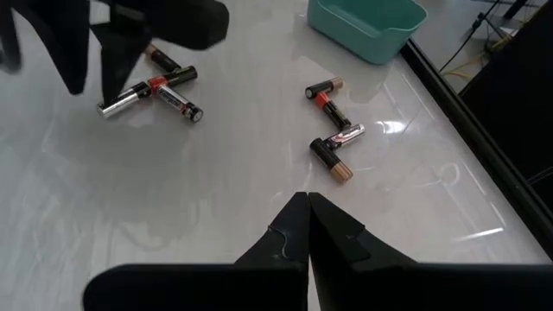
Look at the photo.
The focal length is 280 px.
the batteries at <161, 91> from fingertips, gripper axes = Left: 12.4 cm, up: 2.1 cm and forward: 17.6 cm.
